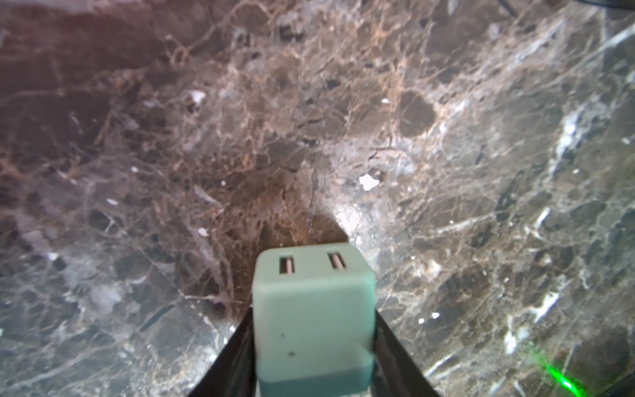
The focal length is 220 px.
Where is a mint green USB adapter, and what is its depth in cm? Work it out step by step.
Location: (314, 283)
Edge pixels: (253, 322), (375, 318)
Size in the image = sqrt((375 - 253)^2 + (322 - 318)^2) = 122 px
Actual size ≈ 3.9 cm
Depth = focal length * actual size / size in the image = 220 * 3.9 / 122 = 7.0 cm
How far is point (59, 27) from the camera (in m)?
0.065
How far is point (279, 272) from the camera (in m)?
0.074
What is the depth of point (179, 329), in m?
0.093
